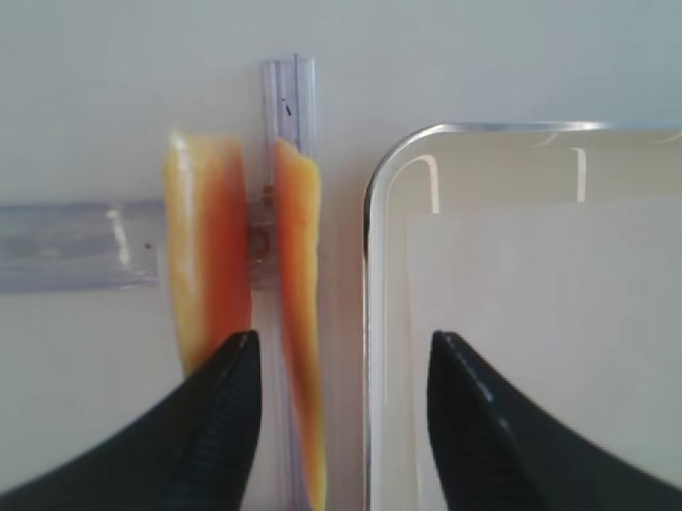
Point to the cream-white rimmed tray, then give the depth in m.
<368, 318>, 0.216 metres
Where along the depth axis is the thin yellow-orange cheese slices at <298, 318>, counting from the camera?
0.118 metres
